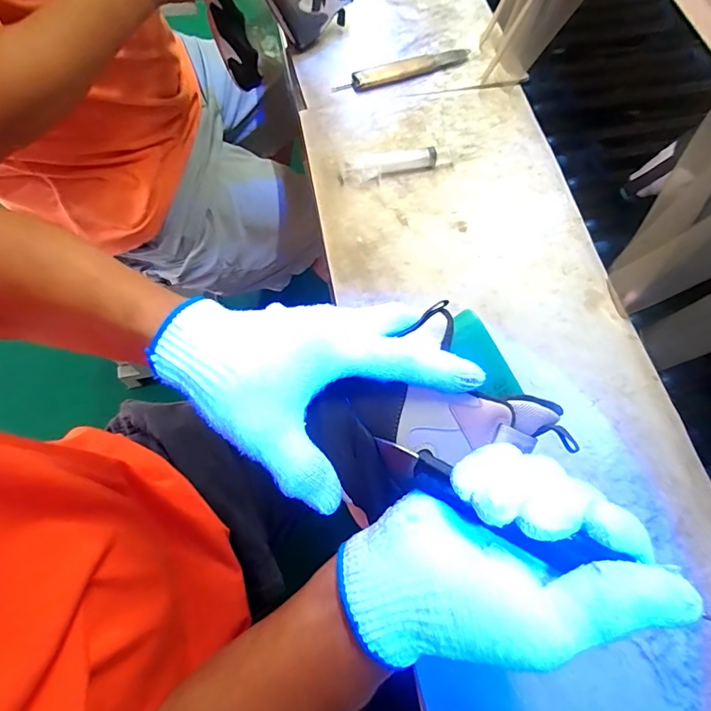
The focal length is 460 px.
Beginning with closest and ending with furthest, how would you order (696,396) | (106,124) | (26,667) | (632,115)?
1. (26,667)
2. (696,396)
3. (106,124)
4. (632,115)

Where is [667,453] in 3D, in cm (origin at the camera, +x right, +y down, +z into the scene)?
(28.7, 9.0, 42.1)

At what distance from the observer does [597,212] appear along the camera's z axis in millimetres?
595

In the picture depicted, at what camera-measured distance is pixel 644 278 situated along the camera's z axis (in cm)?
47.0

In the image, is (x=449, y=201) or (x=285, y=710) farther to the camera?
(x=449, y=201)

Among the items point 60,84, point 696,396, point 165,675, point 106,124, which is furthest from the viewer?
point 106,124

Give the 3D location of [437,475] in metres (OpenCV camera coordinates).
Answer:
(0.045, 0.066, 0.250)

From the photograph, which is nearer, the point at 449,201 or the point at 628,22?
the point at 449,201

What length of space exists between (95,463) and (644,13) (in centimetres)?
102.3

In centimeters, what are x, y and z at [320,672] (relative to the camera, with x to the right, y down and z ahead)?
(-1.9, 17.1, 24.7)

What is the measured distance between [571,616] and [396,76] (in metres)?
0.634

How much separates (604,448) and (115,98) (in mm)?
678

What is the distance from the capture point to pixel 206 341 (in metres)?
0.268

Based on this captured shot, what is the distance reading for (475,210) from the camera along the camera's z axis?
0.528 m

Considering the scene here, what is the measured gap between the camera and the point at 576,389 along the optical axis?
1.466 ft

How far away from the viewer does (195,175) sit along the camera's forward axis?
0.674 meters

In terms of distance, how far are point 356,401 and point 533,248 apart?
336 mm

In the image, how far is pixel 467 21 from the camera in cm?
67.1

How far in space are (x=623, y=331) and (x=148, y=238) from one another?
0.642 meters

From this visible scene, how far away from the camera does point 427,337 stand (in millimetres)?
292

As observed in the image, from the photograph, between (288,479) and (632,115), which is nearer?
(288,479)

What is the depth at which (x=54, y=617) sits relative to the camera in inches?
10.74

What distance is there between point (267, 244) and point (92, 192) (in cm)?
25.2
